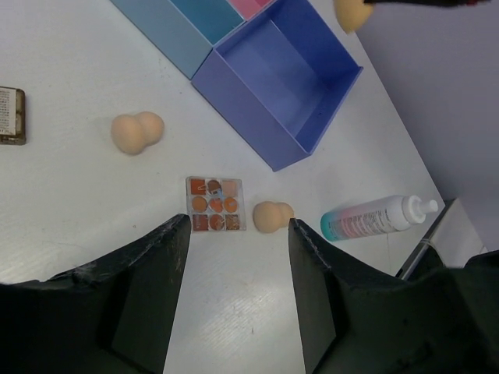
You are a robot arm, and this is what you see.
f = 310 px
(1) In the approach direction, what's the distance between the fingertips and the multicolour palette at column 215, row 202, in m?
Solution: 0.137
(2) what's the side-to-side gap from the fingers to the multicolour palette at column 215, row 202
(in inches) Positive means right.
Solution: -1.4
